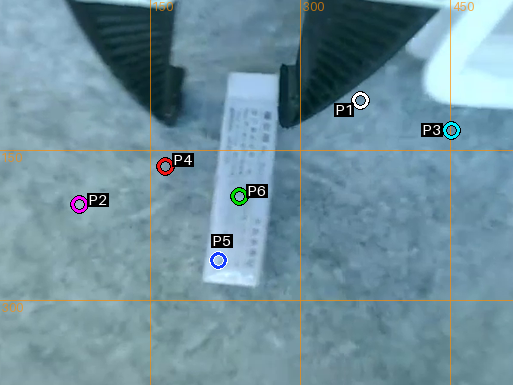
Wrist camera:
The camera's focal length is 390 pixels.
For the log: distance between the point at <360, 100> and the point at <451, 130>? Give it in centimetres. 3.4 centimeters
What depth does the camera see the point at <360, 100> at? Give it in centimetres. 13.1 centimeters
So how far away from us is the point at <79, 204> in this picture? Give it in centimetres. 11.7 centimeters
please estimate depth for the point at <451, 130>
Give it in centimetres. 13.5 centimeters
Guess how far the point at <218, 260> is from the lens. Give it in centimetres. 12.0 centimeters
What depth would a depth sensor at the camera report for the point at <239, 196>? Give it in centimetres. 12.2 centimeters
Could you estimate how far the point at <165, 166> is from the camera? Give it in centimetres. 12.1 centimeters
